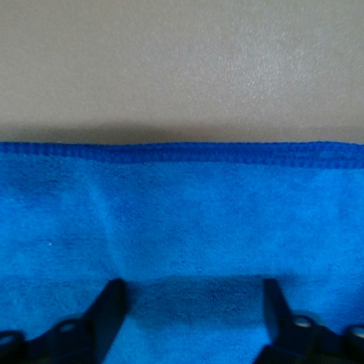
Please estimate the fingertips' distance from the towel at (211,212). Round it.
5 cm.
